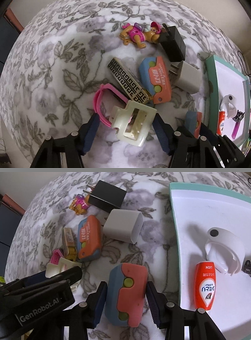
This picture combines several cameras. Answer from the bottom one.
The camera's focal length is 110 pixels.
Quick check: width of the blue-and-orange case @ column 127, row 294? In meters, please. 0.039 meters or so.
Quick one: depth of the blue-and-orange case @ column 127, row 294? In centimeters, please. About 10.2 centimeters from the camera.
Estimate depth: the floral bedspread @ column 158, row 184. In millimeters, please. Roughly 160 millimeters from the viewpoint.
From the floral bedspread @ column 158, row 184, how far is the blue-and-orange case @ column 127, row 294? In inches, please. That's roughly 7.3 inches.
